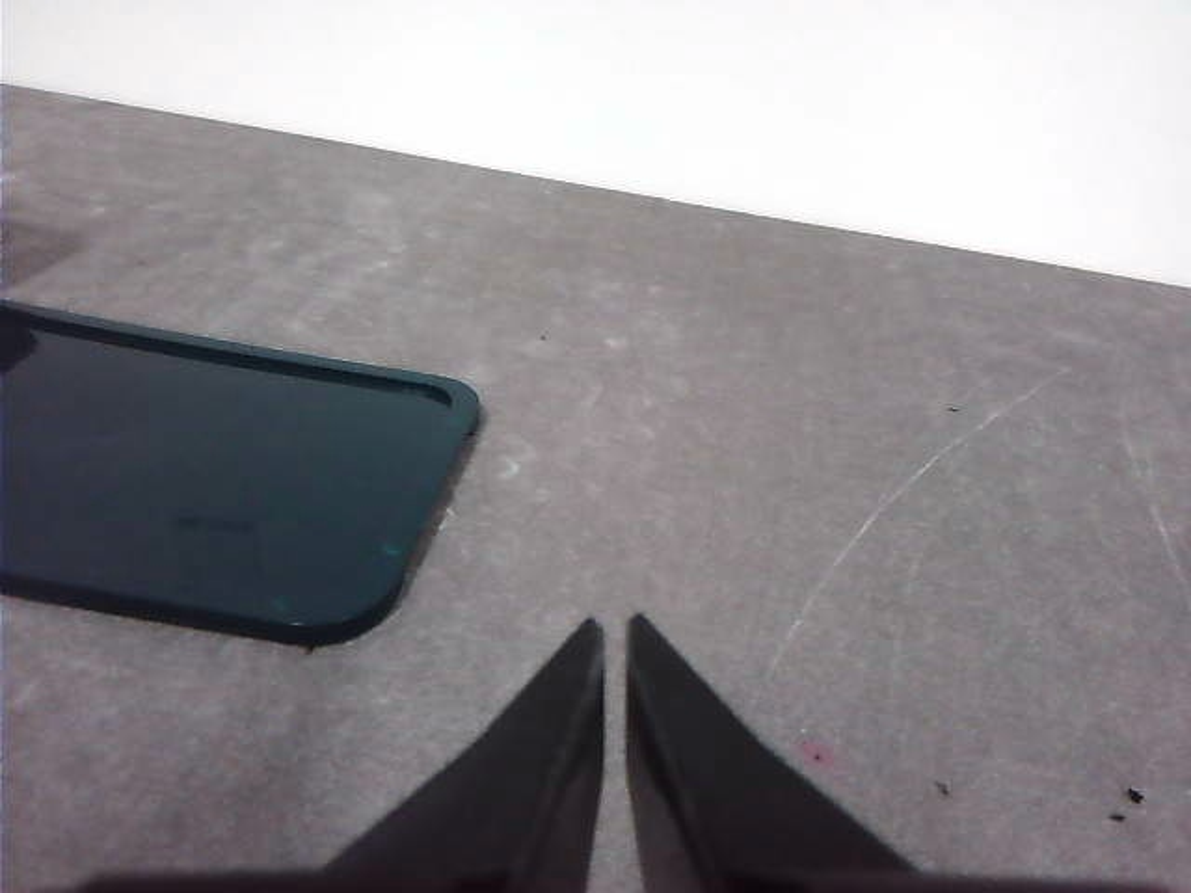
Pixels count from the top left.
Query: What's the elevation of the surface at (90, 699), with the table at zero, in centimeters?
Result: It's 0.0 centimeters up.
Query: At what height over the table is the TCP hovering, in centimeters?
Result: I'd estimate 11.6 centimeters.
